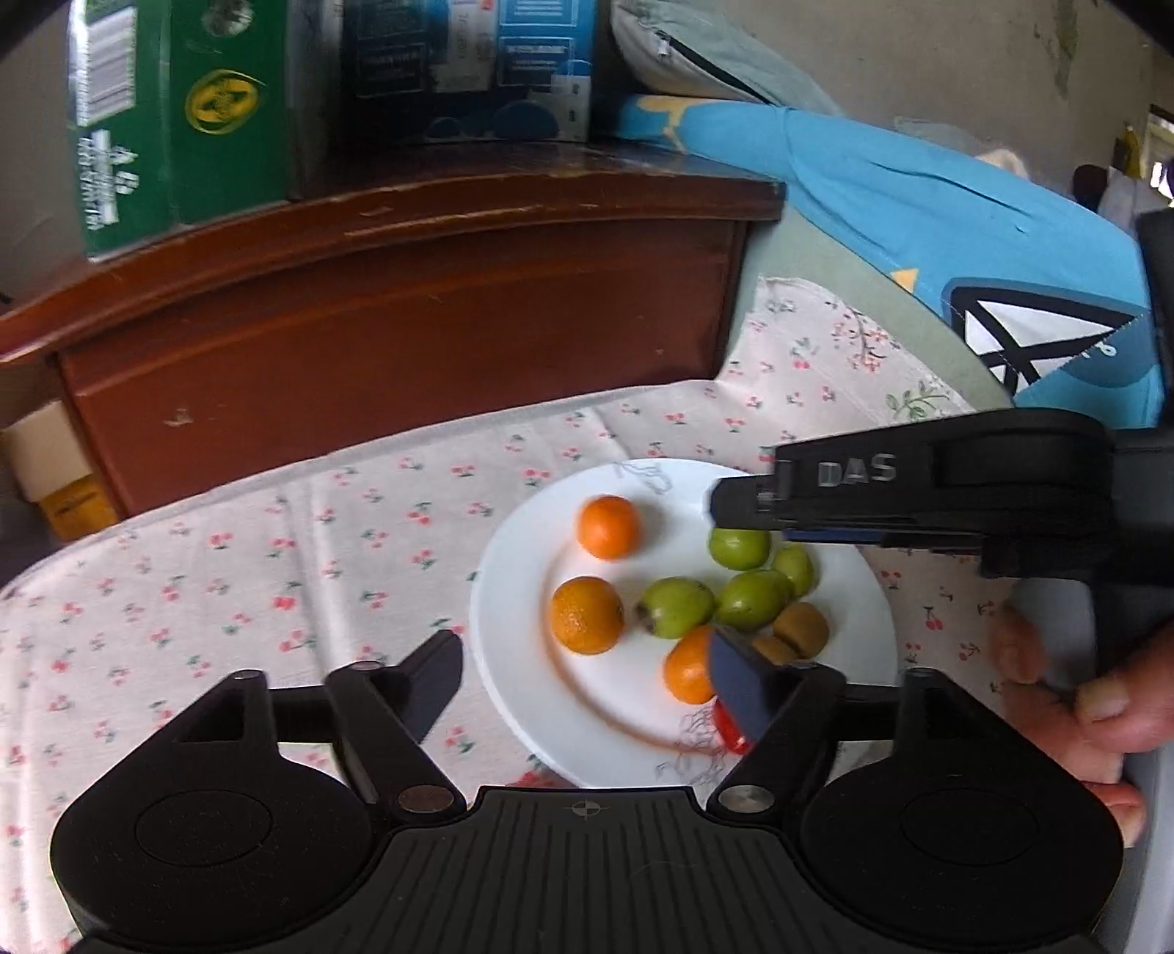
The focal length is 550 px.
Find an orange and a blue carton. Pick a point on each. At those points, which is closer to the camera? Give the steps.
Orange: pixel (587, 615), depth ≈ 22.1 cm
Blue carton: pixel (469, 66), depth ≈ 35.6 cm
Comparison: 22.1 < 35.6
Closer: orange
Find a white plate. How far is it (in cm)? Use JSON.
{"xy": [525, 565], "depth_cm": 26.0}
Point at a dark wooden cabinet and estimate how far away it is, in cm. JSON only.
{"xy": [412, 323], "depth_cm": 27.9}
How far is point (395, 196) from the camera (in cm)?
21.4
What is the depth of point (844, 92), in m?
0.661
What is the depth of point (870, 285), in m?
0.285
